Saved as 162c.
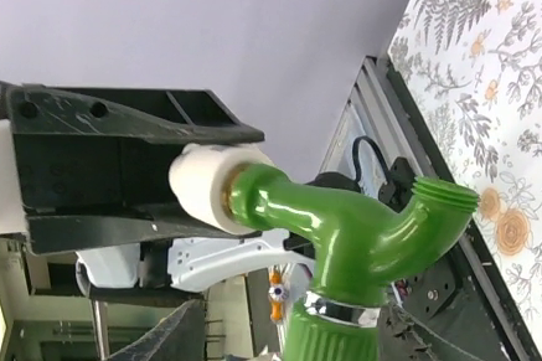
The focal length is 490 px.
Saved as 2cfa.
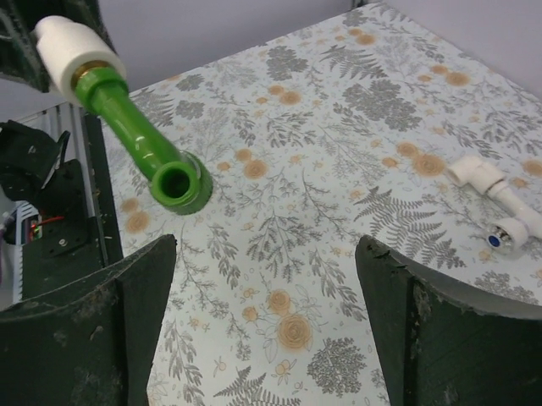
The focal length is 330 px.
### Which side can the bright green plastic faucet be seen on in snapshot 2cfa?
Left

